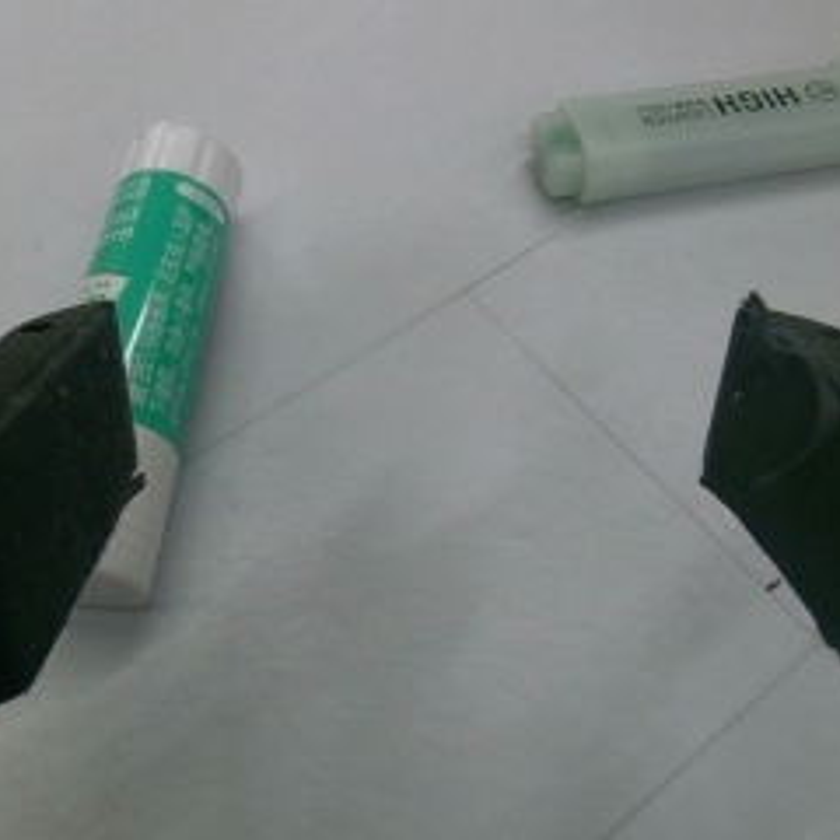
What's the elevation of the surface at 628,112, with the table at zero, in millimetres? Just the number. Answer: 15
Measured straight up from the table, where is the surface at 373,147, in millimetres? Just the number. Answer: 0
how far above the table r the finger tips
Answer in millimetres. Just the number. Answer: 38
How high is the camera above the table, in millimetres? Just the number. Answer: 130
